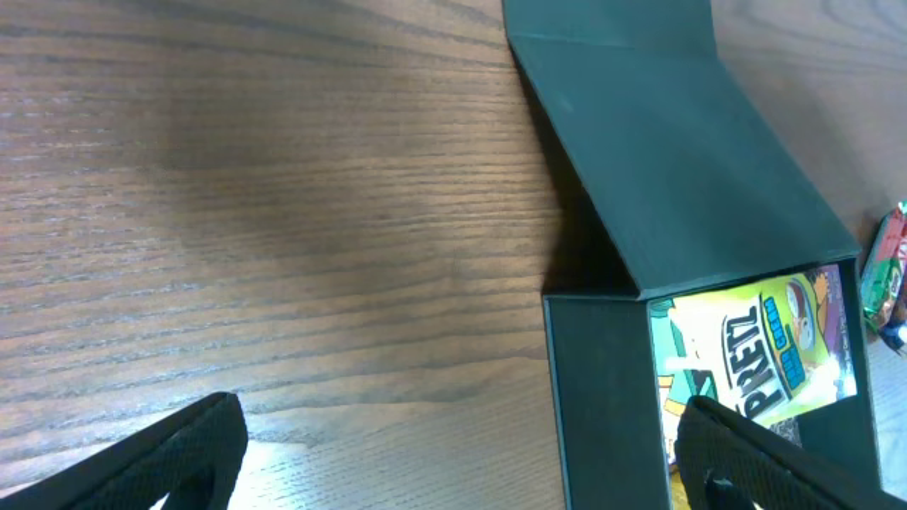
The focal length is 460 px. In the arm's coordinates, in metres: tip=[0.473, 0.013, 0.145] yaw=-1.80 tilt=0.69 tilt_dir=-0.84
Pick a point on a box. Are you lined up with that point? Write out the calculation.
Box: pixel (719, 220)
Going straight down, the gripper lands at: (327, 346)
Gap right in the picture ≈ 0.201 m
Gap up in the picture ≈ 0.070 m
Picture right, in the arm's axes = (cos(yaw), sin(yaw)) = (cos(-1.80), sin(-1.80)) = (-0.227, -0.974)
Picture up, in the arm's axes = (-sin(yaw), cos(yaw)) = (0.974, -0.227)
Move = gap right × picture right + gap up × picture up = 0.201 × (-0.227, -0.974) + 0.070 × (0.974, -0.227) = (0.023, -0.212) m
Goal = tip + move = (0.473, 0.013) + (0.023, -0.212) = (0.496, -0.199) m
Distance to move = √(0.023² + (-0.212)²) = 0.213 m
Lined up (within 0.02 m)? 0.213 ≥ 0.02, so no
